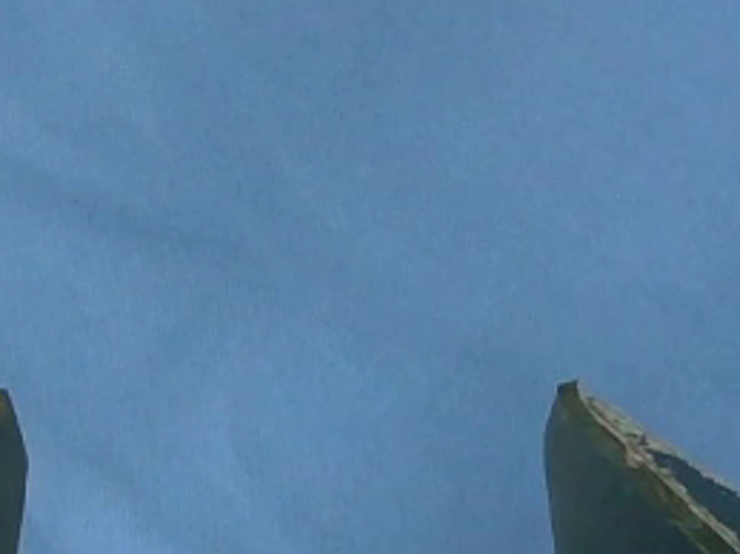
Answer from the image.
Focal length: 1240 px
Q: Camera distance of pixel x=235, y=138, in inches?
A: about 11.1 inches
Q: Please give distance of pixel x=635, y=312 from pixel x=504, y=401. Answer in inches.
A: about 1.4 inches
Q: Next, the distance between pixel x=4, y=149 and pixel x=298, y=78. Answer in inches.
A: about 2.7 inches
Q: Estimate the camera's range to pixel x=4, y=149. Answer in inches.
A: about 10.9 inches
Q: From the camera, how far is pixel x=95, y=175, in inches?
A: about 10.9 inches
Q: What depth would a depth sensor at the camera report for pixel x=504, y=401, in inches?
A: about 11.0 inches
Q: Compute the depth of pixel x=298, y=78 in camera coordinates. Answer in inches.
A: about 11.2 inches
